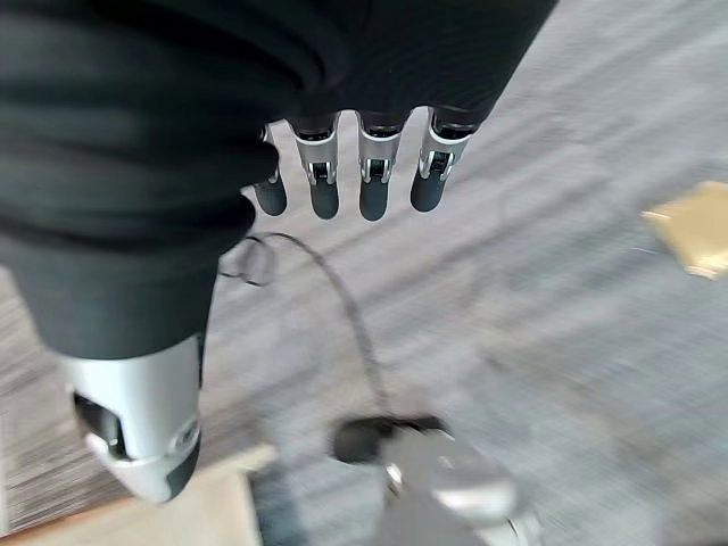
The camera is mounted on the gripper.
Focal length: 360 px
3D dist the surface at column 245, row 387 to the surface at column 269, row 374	2.2 inches.
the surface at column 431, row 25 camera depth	2.4 inches.
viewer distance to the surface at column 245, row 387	26.3 inches.
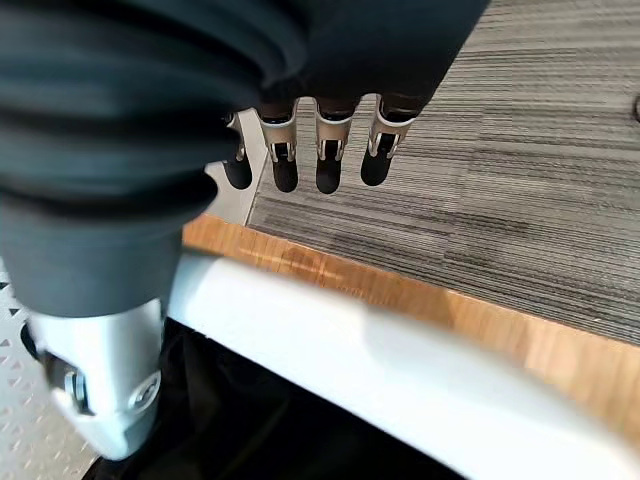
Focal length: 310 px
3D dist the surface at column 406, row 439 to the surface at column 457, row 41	4.2 inches.
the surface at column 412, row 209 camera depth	24.5 inches.
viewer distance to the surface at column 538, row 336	5.3 inches.
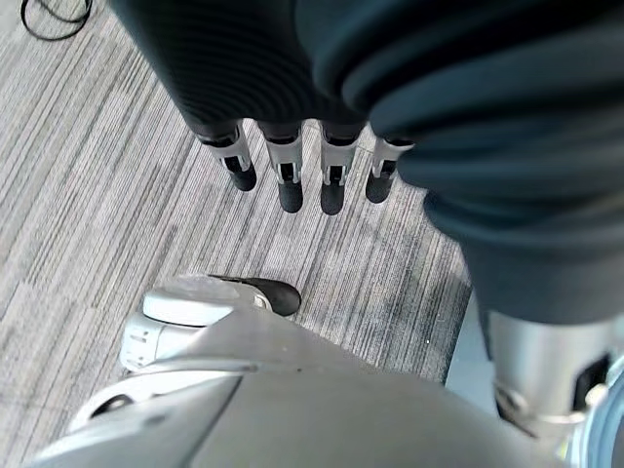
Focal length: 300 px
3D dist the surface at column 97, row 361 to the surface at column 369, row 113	24.6 inches.
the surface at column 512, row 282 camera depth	2.6 inches.
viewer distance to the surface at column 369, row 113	2.6 inches.
